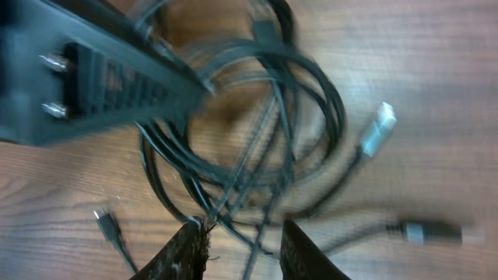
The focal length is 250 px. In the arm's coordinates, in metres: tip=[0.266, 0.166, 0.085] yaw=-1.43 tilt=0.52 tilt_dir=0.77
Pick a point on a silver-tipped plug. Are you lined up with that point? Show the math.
Silver-tipped plug: at (377, 131)
Where the gripper would land: (288, 184)
Gap right in the picture ≈ 0.058 m
Gap up in the picture ≈ 0.039 m
Picture right, in the arm's axes = (cos(yaw), sin(yaw)) = (cos(-1.43), sin(-1.43)) = (0.140, -0.990)
Picture up, in the arm's axes = (-sin(yaw), cos(yaw)) = (0.990, 0.140)
Move = gap right × picture right + gap up × picture up = 0.058 × (0.140, -0.990) + 0.039 × (0.990, 0.140) = (0.047, -0.052) m
Target = tip + move = (0.266, 0.166) + (0.047, -0.052) = (0.313, 0.114) m
Length of the move = √(0.047² + (-0.052)²) = 0.070 m
Lined up (within 0.02 m)? 0.070 ≥ 0.02, so no
